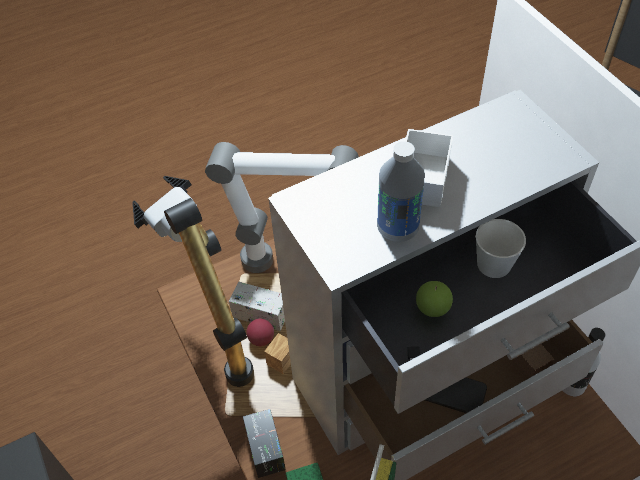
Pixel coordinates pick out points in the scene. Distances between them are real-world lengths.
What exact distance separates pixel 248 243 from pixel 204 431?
887 mm

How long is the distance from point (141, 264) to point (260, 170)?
1.34m

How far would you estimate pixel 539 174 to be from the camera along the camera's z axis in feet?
4.21

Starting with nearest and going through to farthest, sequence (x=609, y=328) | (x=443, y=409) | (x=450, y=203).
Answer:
(x=450, y=203) → (x=443, y=409) → (x=609, y=328)

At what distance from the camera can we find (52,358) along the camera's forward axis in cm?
267.8

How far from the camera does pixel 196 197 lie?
3.12 metres

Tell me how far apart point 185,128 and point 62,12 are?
3.770 ft

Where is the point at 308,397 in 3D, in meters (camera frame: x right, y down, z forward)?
(-0.026, 0.355, 1.707)

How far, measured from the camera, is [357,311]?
3.883ft

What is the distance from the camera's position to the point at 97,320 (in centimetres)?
276.8

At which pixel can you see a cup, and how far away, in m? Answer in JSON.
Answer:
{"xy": [498, 244], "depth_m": 1.364}

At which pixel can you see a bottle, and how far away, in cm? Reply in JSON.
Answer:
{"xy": [400, 194], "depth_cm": 111.6}

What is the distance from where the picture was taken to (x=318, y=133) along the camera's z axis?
3.32 metres

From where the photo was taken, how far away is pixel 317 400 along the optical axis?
63.93 inches

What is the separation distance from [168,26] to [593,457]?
2995 millimetres

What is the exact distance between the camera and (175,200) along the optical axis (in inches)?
63.26

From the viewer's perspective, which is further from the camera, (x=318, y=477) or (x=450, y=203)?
(x=318, y=477)

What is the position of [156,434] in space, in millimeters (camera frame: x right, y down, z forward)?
(-538, 640, 2490)
